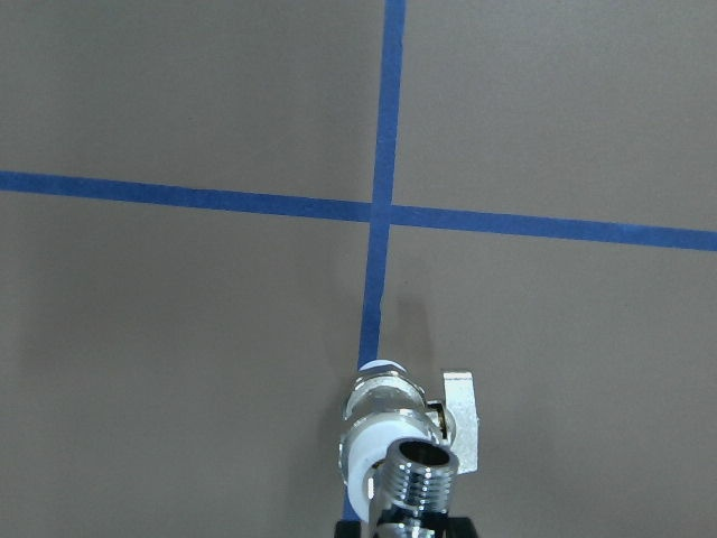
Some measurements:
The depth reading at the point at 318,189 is 27 centimetres.
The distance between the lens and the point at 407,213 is 27 centimetres.
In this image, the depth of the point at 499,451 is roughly 28 centimetres.
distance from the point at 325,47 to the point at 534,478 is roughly 25 centimetres
